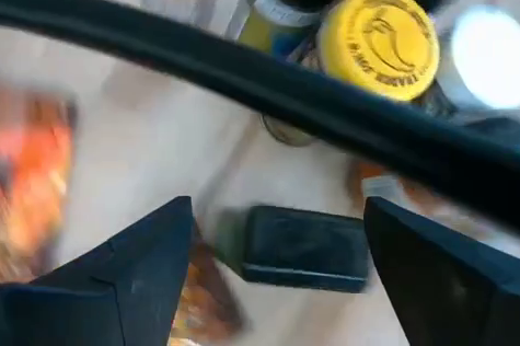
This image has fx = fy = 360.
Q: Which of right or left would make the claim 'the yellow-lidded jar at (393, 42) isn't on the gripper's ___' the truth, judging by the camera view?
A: left
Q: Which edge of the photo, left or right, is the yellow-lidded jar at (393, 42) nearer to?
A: right
